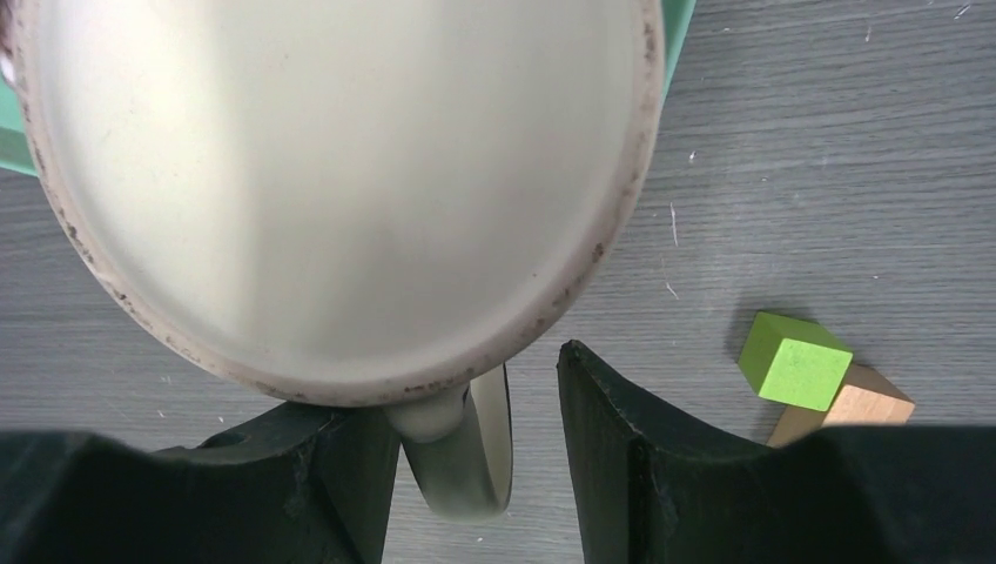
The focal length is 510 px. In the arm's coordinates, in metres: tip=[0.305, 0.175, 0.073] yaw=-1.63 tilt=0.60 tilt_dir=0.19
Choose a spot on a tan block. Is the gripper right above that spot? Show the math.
Tan block: at (869, 402)
Going straight down, the gripper lands at: (481, 349)
Gap right in the picture: about 0.130 m
Gap up in the picture: about -0.028 m
Picture right, in the arm's axes = (cos(yaw), sin(yaw)) = (cos(-1.63), sin(-1.63)) = (-0.059, -0.998)
Picture up, in the arm's axes = (-sin(yaw), cos(yaw)) = (0.998, -0.059)
Move = gap right * picture right + gap up * picture up = 0.130 * (-0.059, -0.998) + (-0.028) * (0.998, -0.059) = (-0.036, -0.128) m
Goal = tip + move = (0.305, 0.175) + (-0.036, -0.128) = (0.269, 0.047) m
Length of the move = sqrt((-0.036)^2 + (-0.128)^2) = 0.133 m
Lined up (within 0.02 m)? 0.133 >= 0.02, so no
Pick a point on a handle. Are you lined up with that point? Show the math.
Handle: at (455, 425)
Going straight down, the gripper lands at: (481, 349)
Gap right in the picture: about 0.005 m, ignoring height (the point only appears left of the landing spot because of the viewpoint)
Gap up in the picture: about 0.010 m, ignoring height (the point only appears below the landing spot because of the viewpoint)
Picture right, in the arm's axes = (cos(yaw), sin(yaw)) = (cos(-1.63), sin(-1.63)) = (-0.059, -0.998)
Picture up, in the arm's axes = (-sin(yaw), cos(yaw)) = (0.998, -0.059)
Move = gap right * picture right + gap up * picture up = 0.005 * (-0.059, -0.998) + 0.010 * (0.998, -0.059) = (0.010, -0.006) m
Goal = tip + move = (0.305, 0.175) + (0.010, -0.006) = (0.315, 0.169) m
Length of the move = sqrt(0.010^2 + (-0.006)^2) = 0.012 m
Lined up (within 0.02 m)? 0.012 < 0.02, so yes
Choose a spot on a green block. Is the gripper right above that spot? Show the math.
Green block: at (793, 357)
Going straight down, the gripper lands at: (481, 349)
Gap right in the picture: about 0.102 m
Gap up in the picture: about -0.012 m
Picture right, in the arm's axes = (cos(yaw), sin(yaw)) = (cos(-1.63), sin(-1.63)) = (-0.059, -0.998)
Picture up, in the arm's axes = (-sin(yaw), cos(yaw)) = (0.998, -0.059)
Move = gap right * picture right + gap up * picture up = 0.102 * (-0.059, -0.998) + (-0.012) * (0.998, -0.059) = (-0.018, -0.101) m
Goal = tip + move = (0.305, 0.175) + (-0.018, -0.101) = (0.287, 0.074) m
Length of the move = sqrt((-0.018)^2 + (-0.101)^2) = 0.103 m
Lined up (within 0.02 m)? 0.103 >= 0.02, so no
